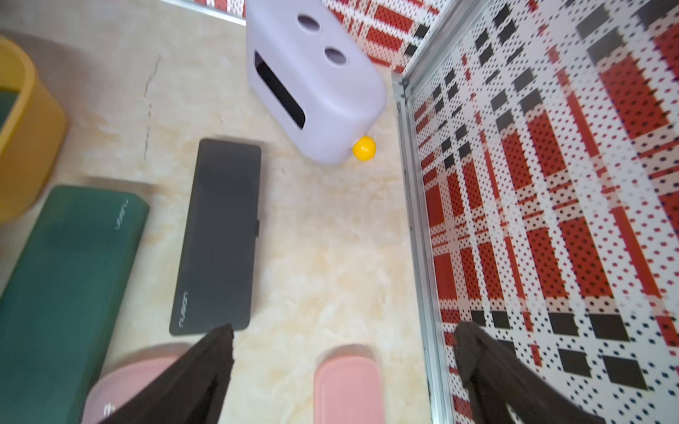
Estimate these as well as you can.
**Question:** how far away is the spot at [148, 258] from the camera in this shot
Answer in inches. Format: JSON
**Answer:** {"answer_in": 9.7}

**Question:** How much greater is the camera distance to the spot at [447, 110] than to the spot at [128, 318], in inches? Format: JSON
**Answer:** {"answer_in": 7.7}

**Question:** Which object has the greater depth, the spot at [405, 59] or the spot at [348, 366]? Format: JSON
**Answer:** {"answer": "spot at [405, 59]"}

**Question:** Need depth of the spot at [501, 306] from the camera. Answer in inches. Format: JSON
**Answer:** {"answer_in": 11.7}

